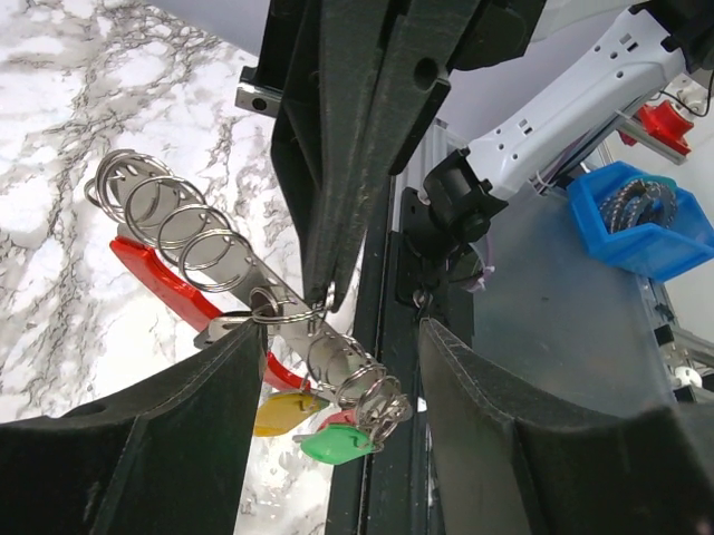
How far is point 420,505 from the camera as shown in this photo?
410mm

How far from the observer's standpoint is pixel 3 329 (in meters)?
0.338

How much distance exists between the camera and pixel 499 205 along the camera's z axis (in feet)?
1.570

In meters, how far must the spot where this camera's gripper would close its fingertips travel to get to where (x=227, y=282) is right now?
0.044

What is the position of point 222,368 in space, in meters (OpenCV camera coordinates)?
(-0.032, 0.022, 0.101)

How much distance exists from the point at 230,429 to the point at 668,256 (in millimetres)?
857

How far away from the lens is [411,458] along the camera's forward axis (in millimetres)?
432

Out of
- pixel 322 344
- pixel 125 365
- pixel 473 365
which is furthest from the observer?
pixel 125 365

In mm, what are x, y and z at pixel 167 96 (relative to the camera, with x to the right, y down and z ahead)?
(-239, -220, 539)

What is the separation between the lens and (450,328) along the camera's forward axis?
1.774 ft

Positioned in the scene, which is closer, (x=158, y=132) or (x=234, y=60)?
(x=158, y=132)

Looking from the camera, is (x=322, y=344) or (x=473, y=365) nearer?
(x=473, y=365)

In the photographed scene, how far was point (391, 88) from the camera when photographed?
0.134 m

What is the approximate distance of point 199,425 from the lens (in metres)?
0.087

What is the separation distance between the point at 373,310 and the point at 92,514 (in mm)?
456

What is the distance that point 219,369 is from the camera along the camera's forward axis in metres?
0.099

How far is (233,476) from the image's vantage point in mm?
111

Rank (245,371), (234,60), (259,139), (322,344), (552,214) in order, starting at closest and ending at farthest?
(245,371) → (322,344) → (259,139) → (234,60) → (552,214)

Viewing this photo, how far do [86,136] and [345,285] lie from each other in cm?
45.2

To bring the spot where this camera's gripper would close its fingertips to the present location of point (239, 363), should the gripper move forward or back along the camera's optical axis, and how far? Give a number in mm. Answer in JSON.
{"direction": "back", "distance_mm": 35}

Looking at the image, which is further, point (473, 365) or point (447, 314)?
point (447, 314)

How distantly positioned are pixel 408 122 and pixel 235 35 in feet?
2.178

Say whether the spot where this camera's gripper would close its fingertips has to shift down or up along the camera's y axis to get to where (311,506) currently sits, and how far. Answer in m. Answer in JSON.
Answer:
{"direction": "down", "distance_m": 0.180}

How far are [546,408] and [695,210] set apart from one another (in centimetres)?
94.8

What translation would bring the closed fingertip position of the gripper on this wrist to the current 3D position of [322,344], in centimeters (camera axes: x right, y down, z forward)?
(-0.7, 0.7, 0.6)

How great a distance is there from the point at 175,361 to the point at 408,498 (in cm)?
24.9

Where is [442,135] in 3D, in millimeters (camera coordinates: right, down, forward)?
(145, -242, 766)
